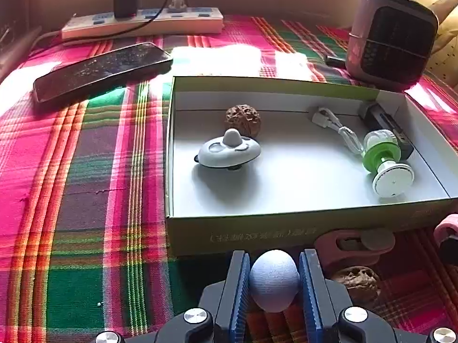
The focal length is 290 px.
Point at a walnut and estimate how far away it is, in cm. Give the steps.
Pixel: (243, 118)
Opposite edges: (225, 111), (260, 127)
Size in the image = √((260 - 225)² + (127 - 111)²) = 38 px
Actual size ≈ 3.1 cm
Distance from the camera = focal length × actual size / size in the image = 290 × 3.1 / 38 = 23.7 cm
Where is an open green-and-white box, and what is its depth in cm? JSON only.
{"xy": [311, 225], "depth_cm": 15.7}
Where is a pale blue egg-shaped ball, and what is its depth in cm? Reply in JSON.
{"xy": [273, 280], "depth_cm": 10.8}
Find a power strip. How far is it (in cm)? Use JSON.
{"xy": [189, 25], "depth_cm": 37.9}
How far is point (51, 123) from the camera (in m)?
0.21
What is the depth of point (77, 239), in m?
0.15
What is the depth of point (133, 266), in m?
0.15
